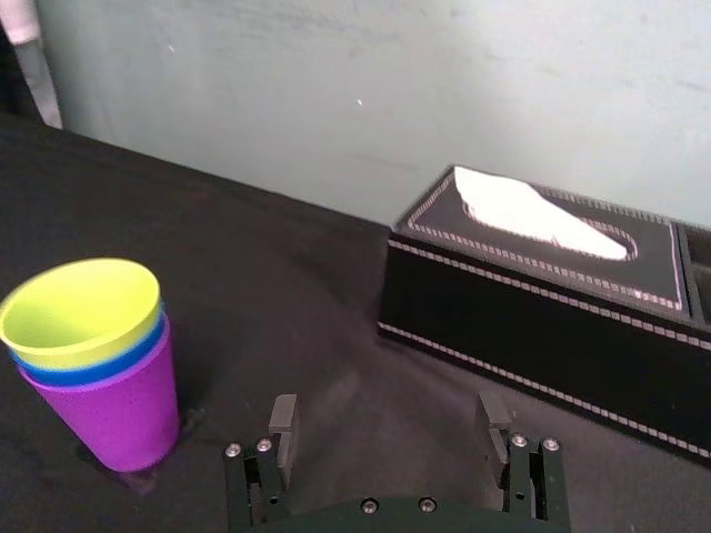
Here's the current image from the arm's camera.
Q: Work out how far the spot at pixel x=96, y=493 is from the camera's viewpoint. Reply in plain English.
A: Depth: 22.9 centimetres.
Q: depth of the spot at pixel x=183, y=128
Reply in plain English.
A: 89.3 centimetres.
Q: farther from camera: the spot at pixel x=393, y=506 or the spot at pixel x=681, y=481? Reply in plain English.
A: That would be the spot at pixel x=681, y=481.
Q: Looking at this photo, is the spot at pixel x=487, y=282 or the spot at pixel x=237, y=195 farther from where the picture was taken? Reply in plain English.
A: It's the spot at pixel x=237, y=195.
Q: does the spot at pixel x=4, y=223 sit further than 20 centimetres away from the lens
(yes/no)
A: yes
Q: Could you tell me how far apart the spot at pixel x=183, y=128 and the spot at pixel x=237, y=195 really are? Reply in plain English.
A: I'd say 49.3 centimetres.
